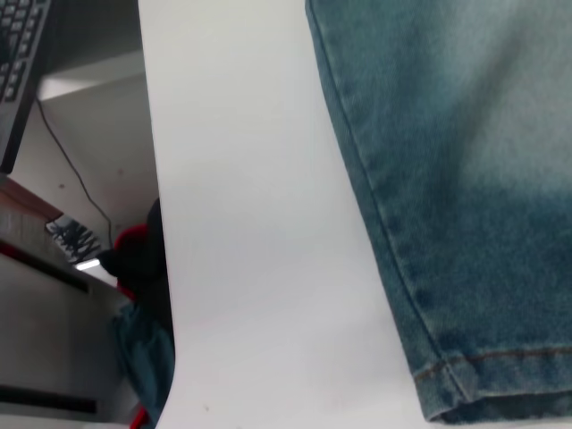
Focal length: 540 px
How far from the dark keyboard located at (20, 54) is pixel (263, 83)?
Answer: 438 millimetres.
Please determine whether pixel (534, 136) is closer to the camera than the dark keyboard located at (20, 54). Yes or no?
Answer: Yes.
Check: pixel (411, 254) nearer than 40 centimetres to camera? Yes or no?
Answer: Yes.
